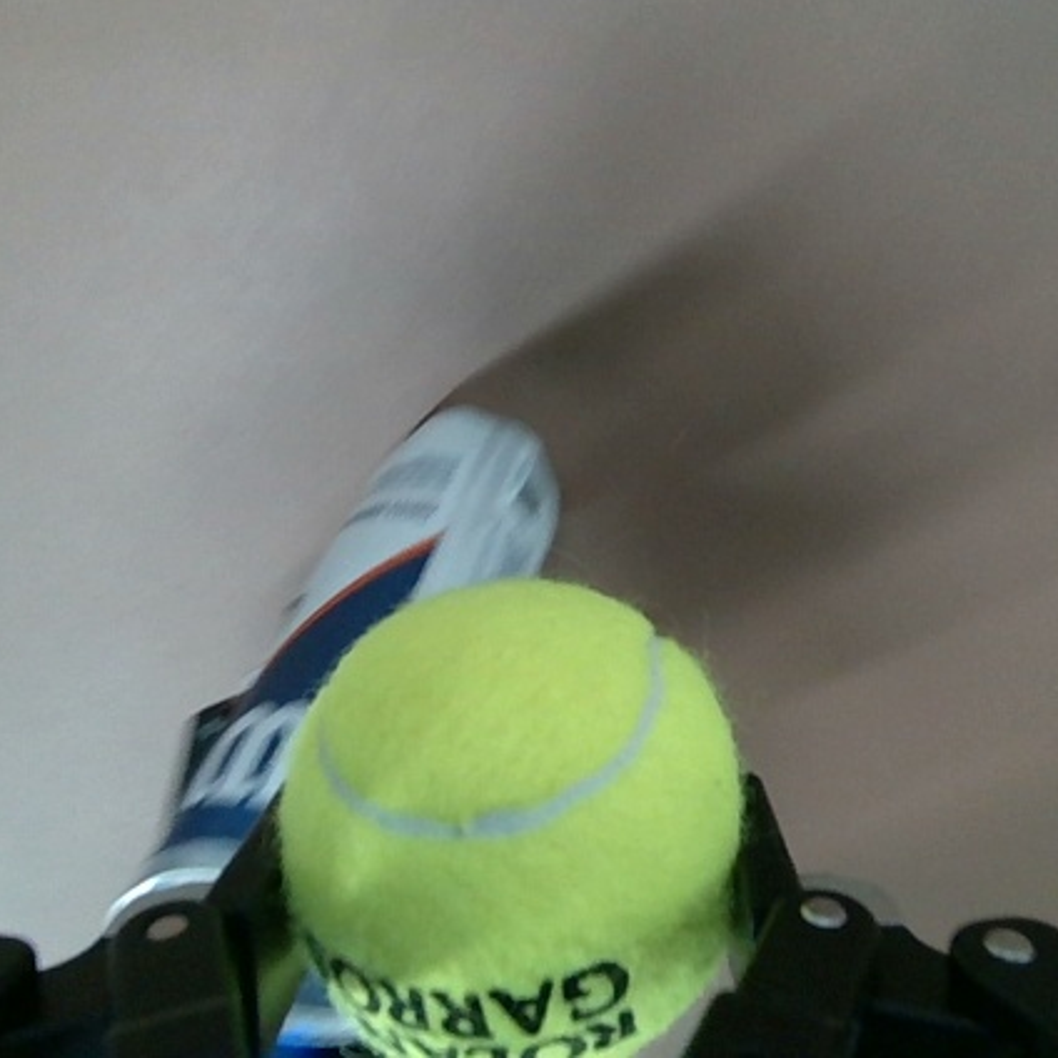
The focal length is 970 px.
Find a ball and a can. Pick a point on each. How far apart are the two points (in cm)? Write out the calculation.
Ball: at (510, 802), depth ≈ 11.9 cm
Can: at (455, 510), depth ≈ 34.4 cm
Gap in the image plane ≈ 4.5 cm
Depth gap = 34.4 − 11.9 = 22.5 cm
Total distance = √(gap in the image plane² + depth gap²) = √(4.5² + 22.5²) = 22.9 cm
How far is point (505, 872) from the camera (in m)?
0.12
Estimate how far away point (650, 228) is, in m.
0.34
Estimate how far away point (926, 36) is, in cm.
28.4
